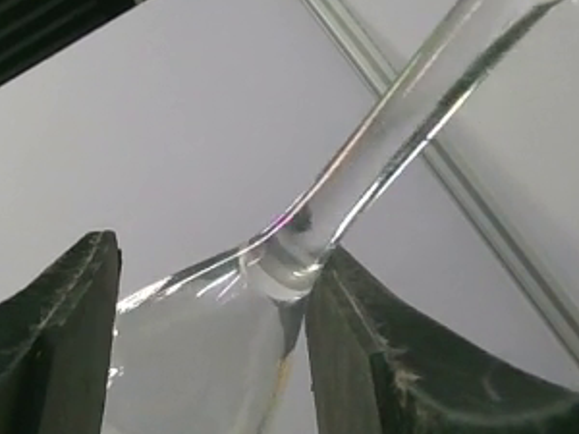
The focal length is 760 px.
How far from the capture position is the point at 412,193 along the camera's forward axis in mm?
888

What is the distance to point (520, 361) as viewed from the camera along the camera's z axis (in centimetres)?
85.6

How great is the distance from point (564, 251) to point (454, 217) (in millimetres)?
135

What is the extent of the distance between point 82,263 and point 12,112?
835 mm

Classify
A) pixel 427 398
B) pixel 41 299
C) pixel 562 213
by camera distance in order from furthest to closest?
pixel 562 213 → pixel 41 299 → pixel 427 398

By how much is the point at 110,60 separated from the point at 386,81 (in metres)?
0.33

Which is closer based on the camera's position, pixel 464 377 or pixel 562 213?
pixel 464 377

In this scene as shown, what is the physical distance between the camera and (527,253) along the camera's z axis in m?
0.85

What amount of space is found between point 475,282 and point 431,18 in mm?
305

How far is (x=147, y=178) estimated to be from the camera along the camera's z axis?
874mm

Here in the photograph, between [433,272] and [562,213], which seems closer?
[562,213]

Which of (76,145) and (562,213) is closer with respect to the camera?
(562,213)

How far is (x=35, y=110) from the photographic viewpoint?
890 millimetres

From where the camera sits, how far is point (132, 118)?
889 millimetres

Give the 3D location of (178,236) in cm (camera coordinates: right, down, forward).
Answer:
(-12.7, 2.1, 86.0)

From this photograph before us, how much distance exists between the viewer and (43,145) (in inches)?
34.66

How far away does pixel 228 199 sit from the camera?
0.87m

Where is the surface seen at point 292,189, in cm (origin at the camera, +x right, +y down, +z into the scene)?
(0.2, -3.2, 87.5)

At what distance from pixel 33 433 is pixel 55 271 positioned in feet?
0.14

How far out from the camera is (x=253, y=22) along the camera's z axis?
3.016ft

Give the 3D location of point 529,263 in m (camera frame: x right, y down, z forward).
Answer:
(0.257, 0.048, 0.849)

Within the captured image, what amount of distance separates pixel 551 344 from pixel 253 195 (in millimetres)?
362

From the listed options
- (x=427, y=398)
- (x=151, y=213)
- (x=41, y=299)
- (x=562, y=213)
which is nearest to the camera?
(x=427, y=398)
